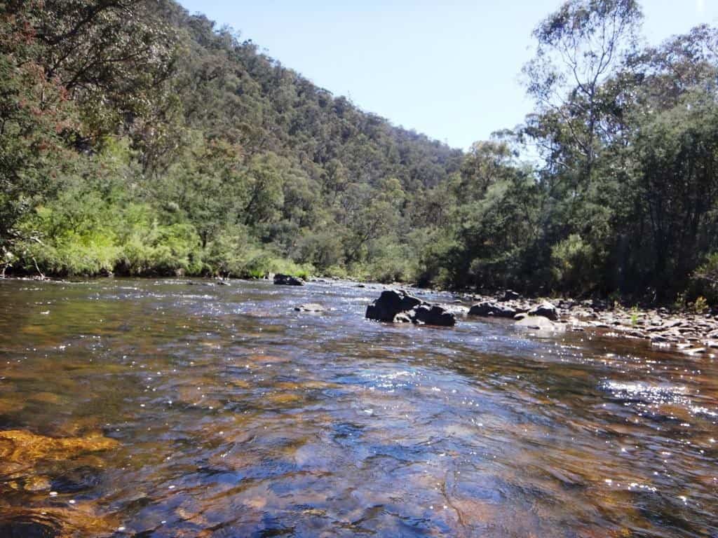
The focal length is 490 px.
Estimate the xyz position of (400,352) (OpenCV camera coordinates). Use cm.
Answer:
(63, 127, 751)

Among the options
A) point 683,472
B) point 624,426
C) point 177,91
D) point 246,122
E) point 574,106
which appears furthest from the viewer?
point 246,122

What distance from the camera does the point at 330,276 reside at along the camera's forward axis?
1762 inches

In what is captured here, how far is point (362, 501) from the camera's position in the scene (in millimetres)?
2699

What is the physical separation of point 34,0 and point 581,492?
2204 cm

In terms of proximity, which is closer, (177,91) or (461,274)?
(461,274)

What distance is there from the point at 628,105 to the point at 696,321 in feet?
69.3

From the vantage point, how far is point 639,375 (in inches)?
261

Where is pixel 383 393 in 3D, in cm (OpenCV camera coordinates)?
(25, 126, 497)

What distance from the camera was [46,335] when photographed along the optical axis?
649 centimetres

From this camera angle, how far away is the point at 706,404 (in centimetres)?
519

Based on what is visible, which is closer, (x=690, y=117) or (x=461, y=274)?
(x=690, y=117)

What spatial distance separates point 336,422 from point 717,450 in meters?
2.97

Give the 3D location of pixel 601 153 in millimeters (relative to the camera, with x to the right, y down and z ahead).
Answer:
(13299, -6352, 26859)

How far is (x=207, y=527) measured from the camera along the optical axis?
234cm

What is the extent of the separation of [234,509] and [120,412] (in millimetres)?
1787

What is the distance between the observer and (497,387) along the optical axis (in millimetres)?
5547

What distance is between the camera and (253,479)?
288cm

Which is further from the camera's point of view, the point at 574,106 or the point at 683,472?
the point at 574,106

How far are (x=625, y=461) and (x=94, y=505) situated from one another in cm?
341

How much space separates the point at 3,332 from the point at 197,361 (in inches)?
115

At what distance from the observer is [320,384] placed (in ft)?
16.8

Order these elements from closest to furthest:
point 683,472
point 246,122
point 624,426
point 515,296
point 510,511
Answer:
1. point 510,511
2. point 683,472
3. point 624,426
4. point 515,296
5. point 246,122
